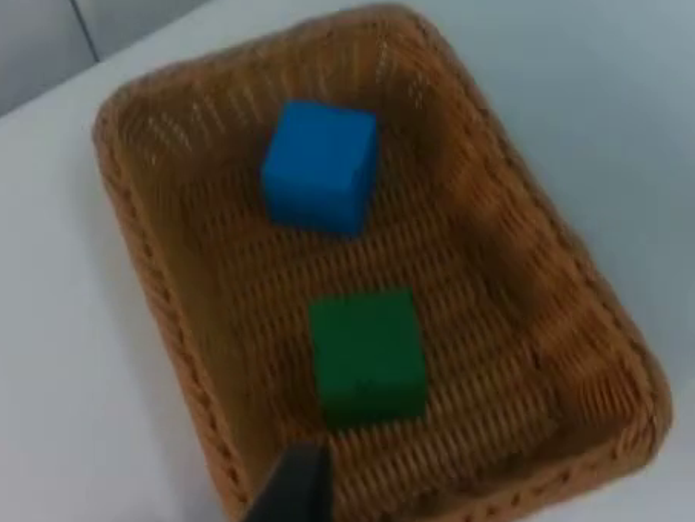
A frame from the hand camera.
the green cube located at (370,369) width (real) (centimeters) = 4.8
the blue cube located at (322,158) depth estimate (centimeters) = 47.9
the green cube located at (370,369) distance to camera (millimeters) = 419
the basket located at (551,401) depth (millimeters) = 463
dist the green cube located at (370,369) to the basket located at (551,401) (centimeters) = 10.2
